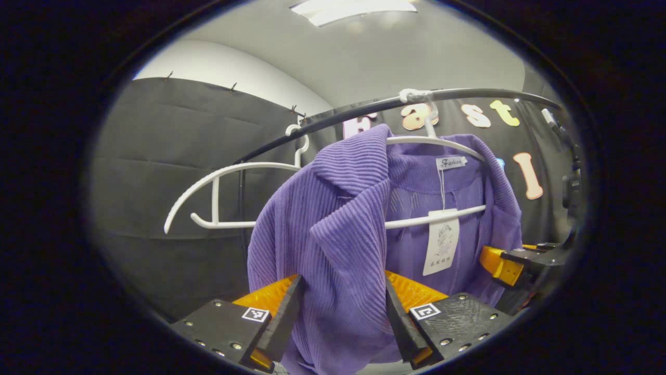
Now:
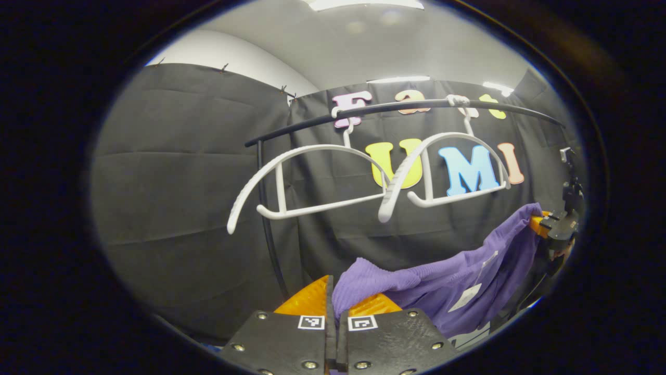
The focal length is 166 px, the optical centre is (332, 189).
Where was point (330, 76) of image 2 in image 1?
[345, 95]
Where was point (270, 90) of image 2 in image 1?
[279, 110]
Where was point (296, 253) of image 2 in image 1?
hidden
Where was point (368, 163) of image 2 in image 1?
hidden
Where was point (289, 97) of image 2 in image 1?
[299, 117]
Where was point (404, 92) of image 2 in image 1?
[410, 106]
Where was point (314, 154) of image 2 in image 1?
hidden
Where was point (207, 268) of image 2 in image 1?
[204, 272]
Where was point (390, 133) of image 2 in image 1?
hidden
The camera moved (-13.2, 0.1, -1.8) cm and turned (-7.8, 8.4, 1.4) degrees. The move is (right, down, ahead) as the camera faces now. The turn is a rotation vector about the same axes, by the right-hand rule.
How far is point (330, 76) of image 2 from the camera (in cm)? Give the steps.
Match in image 1: (345, 95)
Lens distortion: too large to triangulate
Estimated depth ≈ 218.1 cm
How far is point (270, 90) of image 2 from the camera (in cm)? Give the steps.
Match in image 1: (279, 110)
Lens distortion: too large to triangulate
Estimated depth ≈ 102.0 cm
